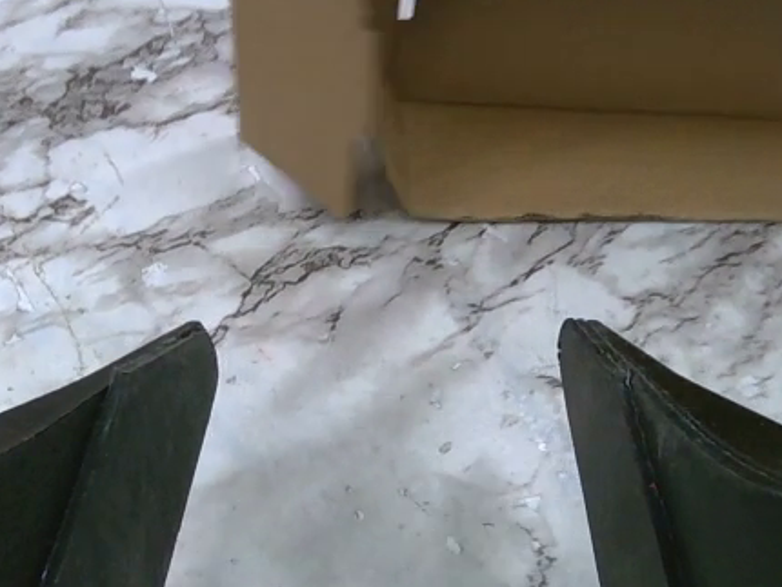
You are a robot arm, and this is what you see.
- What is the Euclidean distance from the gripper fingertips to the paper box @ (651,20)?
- 0.130 m
